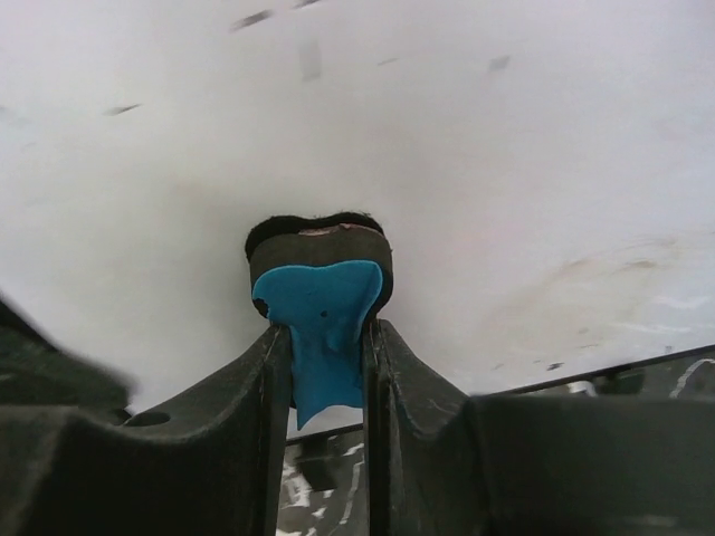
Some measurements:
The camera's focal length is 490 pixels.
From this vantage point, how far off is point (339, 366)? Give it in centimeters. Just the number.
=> 13.8
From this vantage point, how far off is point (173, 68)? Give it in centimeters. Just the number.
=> 8.5
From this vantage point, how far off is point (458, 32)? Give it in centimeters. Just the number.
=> 9.9
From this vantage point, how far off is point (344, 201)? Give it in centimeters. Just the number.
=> 11.8
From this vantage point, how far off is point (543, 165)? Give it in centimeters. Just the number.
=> 13.0
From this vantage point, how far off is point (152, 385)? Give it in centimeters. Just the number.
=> 16.6
